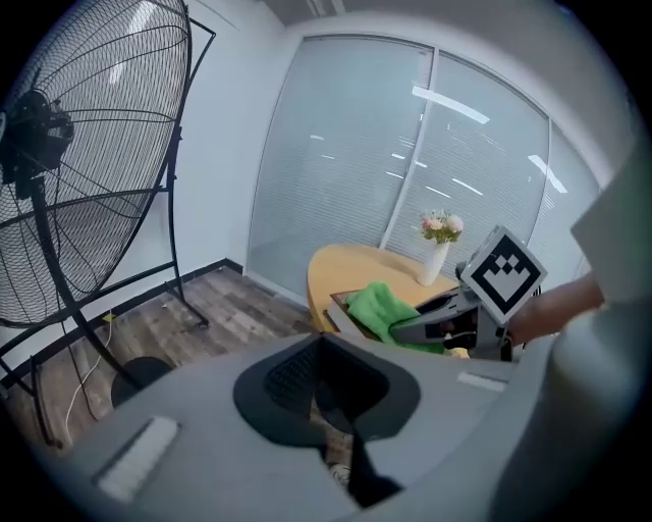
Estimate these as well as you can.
How do the spot at x=370, y=318 and the spot at x=235, y=265 compare, which is closer to the camera?
The spot at x=370, y=318, it seems.

camera to the cloth seen at x=382, y=309 longer than camera to the spot at x=223, y=200? Write 1 for yes and 0 for no.
0

Who's farther from the camera here, the spot at x=348, y=118 or the spot at x=227, y=247?
The more distant is the spot at x=227, y=247.

is the spot at x=455, y=207 more distant from the lens than the spot at x=285, y=303
Write 1 for yes and 0 for no.
0

Measure how far the cloth seen at x=382, y=309 and the spot at x=235, y=265 are from each other. [centimeters] Roughly is fine.
Close to 160 cm.

How far is the spot at x=227, y=247 from the spot at x=455, y=207 (centimeters)? Roughly is fine.
Approximately 199 cm.

